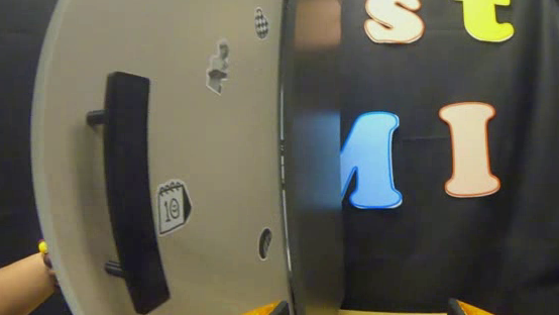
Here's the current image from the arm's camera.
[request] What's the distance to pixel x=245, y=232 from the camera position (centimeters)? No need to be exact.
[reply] 33 cm
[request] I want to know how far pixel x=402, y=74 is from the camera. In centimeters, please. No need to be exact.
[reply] 82 cm
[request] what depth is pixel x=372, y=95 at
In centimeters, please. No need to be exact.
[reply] 85 cm
